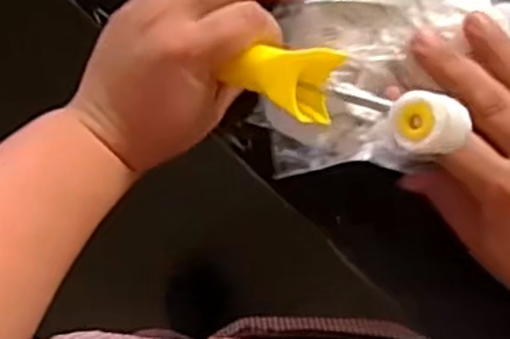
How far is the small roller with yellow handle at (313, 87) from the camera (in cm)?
37.2
